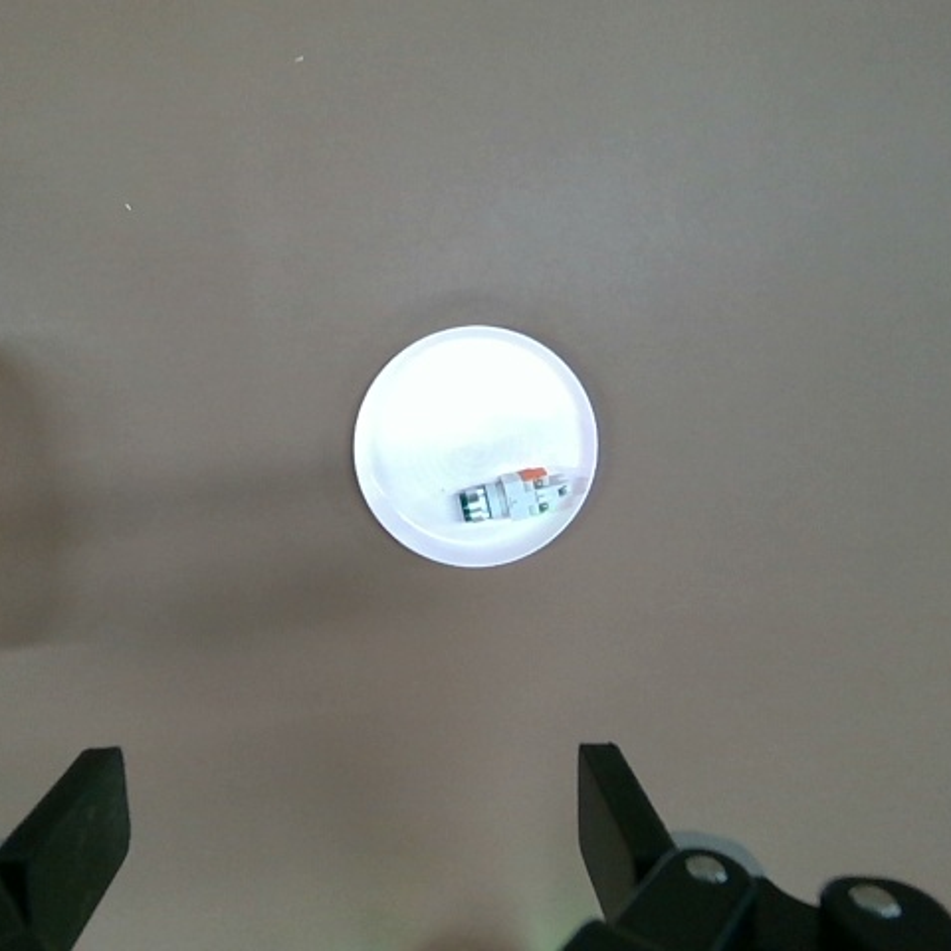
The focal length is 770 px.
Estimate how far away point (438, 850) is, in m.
0.66
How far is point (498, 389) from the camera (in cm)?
58.2
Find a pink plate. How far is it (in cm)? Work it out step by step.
Location: (440, 405)
Endpoints: (366, 502), (586, 392)
Apparent size = √((586 - 366)² + (502 - 392)²) = 246 px
Actual size ≈ 18.6 cm
Distance = focal length × actual size / apparent size = 770 × 18.6 / 246 = 58.2 cm
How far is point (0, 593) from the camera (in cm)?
63.5
